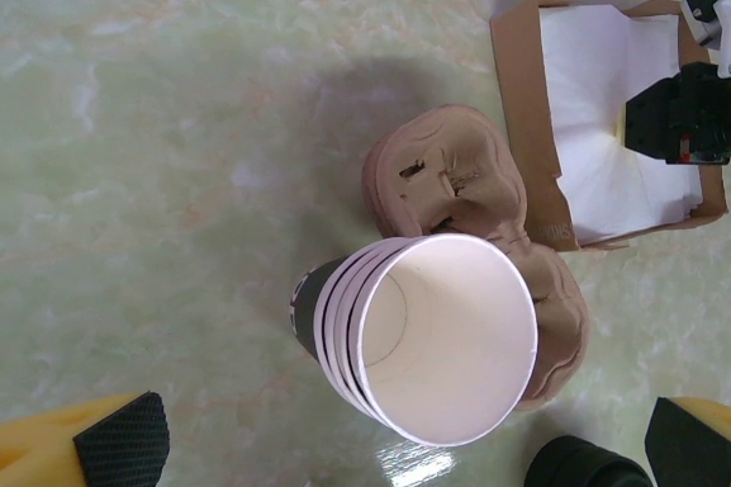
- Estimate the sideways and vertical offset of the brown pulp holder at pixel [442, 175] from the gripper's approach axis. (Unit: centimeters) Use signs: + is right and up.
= [2.6, -7.1]
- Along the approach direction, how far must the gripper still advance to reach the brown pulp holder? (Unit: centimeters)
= 27.6
